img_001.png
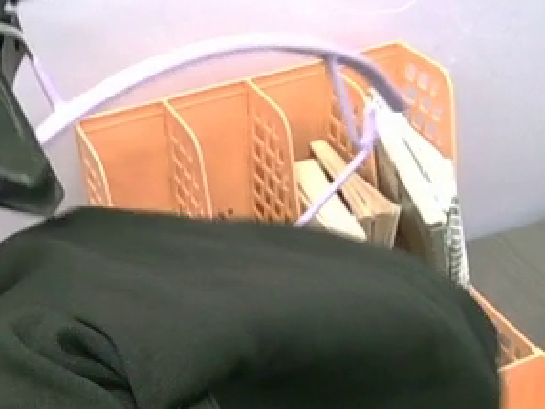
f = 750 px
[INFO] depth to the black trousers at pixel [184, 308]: 5 inches
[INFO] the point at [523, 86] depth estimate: 34 inches
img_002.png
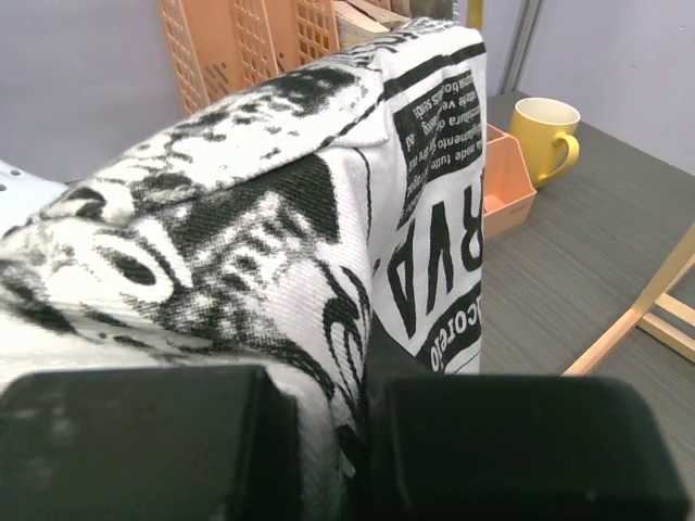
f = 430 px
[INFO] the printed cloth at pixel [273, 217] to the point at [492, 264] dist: 17 inches
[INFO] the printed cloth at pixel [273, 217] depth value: 3 inches
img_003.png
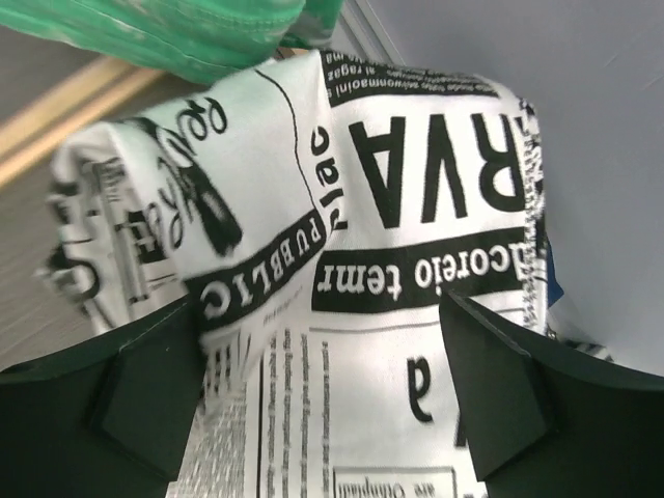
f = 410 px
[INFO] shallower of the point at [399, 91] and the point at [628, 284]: The point at [399, 91]
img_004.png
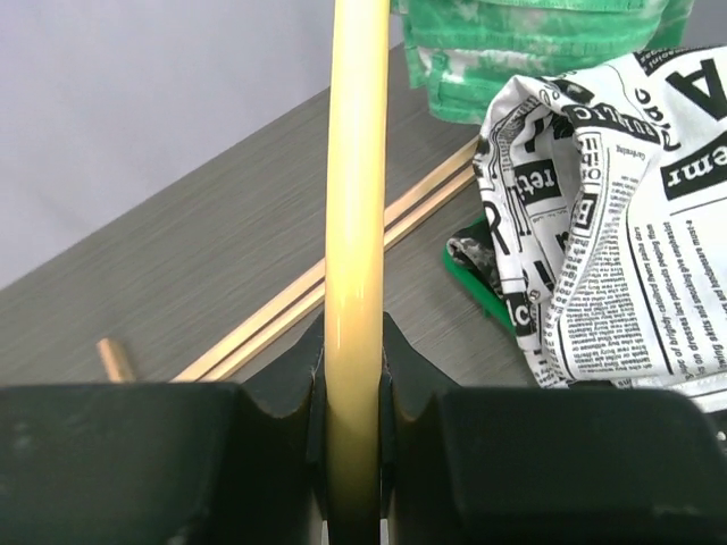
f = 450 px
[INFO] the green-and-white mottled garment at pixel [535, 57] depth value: 13 inches
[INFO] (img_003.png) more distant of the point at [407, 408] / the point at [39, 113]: The point at [39, 113]
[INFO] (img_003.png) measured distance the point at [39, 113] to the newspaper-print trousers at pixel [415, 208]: 12 inches
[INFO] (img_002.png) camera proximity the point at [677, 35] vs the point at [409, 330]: The point at [409, 330]
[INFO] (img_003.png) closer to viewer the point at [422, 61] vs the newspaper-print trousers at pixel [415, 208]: The newspaper-print trousers at pixel [415, 208]
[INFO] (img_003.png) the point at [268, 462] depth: 8 inches
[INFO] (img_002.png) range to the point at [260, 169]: 3 inches
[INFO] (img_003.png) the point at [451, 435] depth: 7 inches
